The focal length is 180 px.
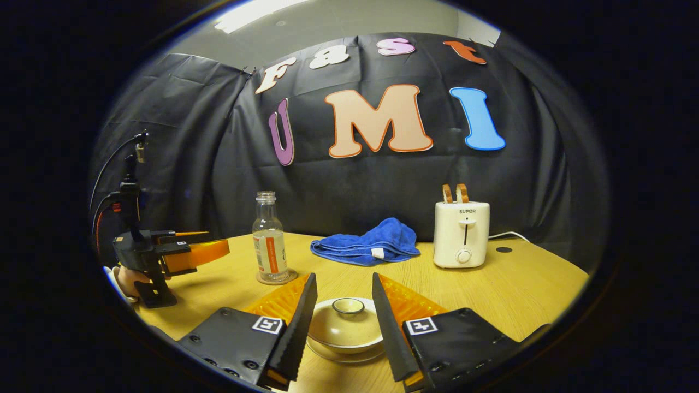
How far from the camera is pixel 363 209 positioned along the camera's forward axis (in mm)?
673

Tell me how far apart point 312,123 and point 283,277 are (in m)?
0.657

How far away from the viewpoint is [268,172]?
0.728 metres

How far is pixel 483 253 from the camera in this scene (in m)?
0.312

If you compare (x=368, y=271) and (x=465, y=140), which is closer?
(x=368, y=271)

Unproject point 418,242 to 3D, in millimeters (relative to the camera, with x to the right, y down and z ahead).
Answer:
(266, 188, 637)

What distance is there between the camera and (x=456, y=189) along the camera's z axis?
0.539m

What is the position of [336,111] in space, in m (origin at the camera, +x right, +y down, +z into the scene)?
(-0.058, -0.412, 0.626)

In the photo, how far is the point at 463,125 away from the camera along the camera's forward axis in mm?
492

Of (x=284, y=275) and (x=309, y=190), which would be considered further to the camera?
(x=309, y=190)

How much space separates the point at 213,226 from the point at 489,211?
4.501 ft

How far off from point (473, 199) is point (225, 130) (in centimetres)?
136.7

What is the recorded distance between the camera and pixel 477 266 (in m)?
0.314

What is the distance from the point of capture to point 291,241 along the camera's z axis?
65.5 cm

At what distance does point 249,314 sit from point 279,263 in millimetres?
260

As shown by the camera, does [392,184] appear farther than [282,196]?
No

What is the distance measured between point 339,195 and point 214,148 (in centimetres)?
89.1

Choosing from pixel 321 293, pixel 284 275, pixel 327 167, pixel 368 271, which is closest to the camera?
pixel 321 293

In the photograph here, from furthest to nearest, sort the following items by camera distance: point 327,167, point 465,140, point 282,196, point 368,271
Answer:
point 282,196 → point 327,167 → point 465,140 → point 368,271

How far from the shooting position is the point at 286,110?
0.688 m

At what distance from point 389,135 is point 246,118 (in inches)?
30.38

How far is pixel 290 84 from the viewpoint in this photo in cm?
68.7

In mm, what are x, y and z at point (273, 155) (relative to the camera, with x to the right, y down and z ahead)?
(-349, -230, 718)
